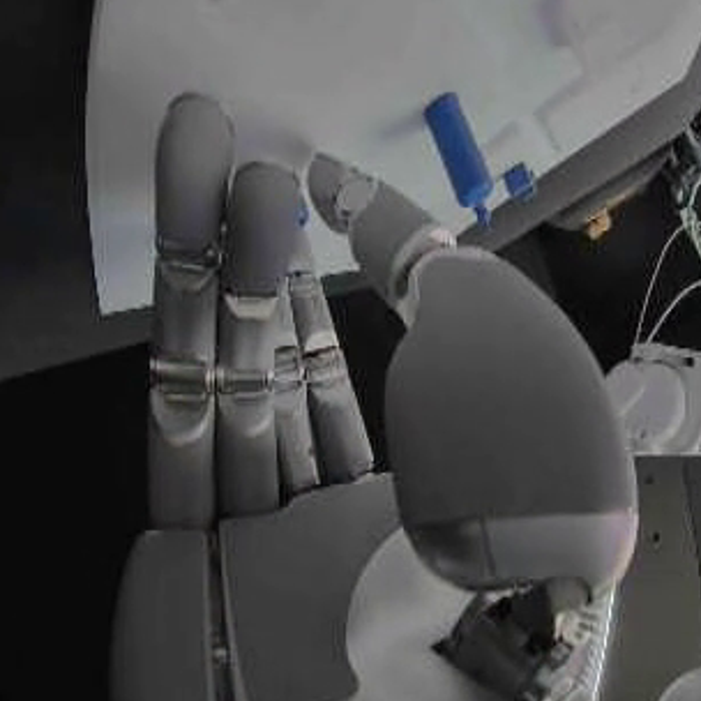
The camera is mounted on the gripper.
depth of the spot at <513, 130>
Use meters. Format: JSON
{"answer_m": 0.168}
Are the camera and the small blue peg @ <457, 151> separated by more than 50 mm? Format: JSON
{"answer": true}
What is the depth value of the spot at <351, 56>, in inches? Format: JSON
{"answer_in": 3.2}
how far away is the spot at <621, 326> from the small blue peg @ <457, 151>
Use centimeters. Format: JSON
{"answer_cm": 329.6}
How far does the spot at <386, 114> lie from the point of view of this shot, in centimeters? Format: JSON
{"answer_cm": 11.5}
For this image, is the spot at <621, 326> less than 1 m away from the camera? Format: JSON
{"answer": false}
